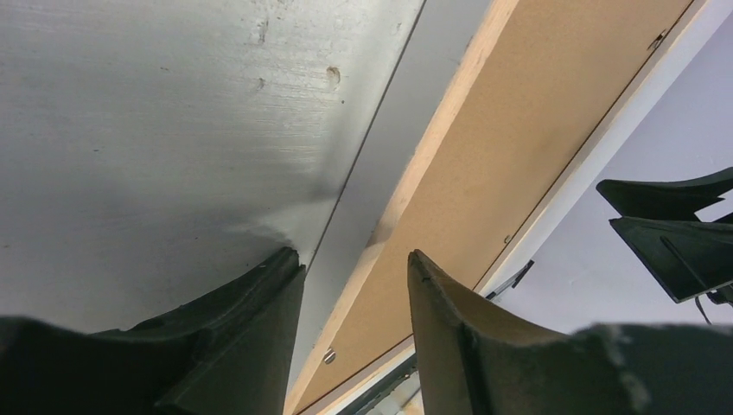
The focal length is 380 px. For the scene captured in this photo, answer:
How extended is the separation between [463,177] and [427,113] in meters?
0.096

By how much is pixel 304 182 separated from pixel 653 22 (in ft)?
1.072

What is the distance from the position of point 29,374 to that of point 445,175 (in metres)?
0.170

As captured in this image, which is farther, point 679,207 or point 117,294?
point 679,207

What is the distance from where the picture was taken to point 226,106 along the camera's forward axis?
89 millimetres

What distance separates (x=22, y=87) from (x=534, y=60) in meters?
0.189

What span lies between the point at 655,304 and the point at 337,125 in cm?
92.4

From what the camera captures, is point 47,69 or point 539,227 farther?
point 539,227

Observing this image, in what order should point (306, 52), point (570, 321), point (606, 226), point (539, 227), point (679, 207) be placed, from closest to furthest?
point (306, 52) → point (679, 207) → point (539, 227) → point (606, 226) → point (570, 321)

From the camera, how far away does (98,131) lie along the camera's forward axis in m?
0.073

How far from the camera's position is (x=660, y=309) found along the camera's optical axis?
30.19 inches

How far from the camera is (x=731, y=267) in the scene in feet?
0.945

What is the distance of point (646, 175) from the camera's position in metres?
0.736

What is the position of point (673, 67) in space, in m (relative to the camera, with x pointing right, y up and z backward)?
(0.446, 0.209, -0.532)

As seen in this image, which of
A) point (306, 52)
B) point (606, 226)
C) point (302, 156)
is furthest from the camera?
point (606, 226)

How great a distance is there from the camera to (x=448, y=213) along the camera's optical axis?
8.79 inches

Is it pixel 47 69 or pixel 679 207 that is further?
pixel 679 207

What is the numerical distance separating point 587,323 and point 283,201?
963 mm

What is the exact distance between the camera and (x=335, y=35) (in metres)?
0.098

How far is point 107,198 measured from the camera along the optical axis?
0.083 meters

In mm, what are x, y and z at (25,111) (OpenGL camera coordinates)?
(-58, 17, -63)

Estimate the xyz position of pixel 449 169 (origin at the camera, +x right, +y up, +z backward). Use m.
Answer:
(0.042, 0.021, -0.185)

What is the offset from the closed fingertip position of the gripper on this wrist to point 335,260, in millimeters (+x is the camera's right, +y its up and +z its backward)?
(-7, -3, -7)

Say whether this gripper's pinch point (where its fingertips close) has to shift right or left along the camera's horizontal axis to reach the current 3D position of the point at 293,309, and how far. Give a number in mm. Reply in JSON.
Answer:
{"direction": "left", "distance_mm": 20}

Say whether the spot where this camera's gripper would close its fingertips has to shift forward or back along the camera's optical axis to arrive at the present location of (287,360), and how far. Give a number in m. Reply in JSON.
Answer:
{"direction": "back", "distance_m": 0.027}

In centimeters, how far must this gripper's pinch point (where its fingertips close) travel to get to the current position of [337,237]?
1.0

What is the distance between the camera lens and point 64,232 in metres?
0.081
